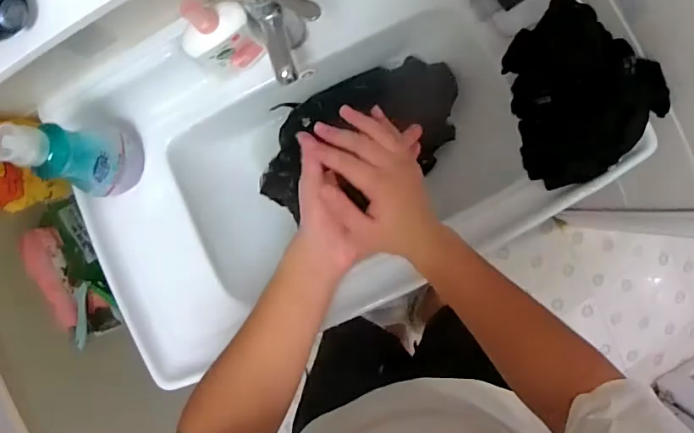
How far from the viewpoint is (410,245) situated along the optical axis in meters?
0.50

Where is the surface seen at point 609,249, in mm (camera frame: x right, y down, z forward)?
(780, 133, 1433)

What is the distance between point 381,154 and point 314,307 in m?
0.17

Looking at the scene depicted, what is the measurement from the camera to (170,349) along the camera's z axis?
724 mm

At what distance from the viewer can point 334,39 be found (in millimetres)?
743

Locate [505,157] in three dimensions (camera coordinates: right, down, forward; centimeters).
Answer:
(21.9, -7.7, 69.8)

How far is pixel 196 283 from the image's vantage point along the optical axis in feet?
2.47

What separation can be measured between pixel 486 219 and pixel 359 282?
20.0 cm

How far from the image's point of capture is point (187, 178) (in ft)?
2.53

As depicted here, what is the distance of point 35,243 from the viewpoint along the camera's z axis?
0.95 metres

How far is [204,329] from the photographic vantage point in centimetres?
73.8

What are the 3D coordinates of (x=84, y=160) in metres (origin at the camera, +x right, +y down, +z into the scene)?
(-0.328, -0.057, 0.597)

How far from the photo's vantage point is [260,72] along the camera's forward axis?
0.73 m

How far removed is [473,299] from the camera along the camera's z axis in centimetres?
49.1
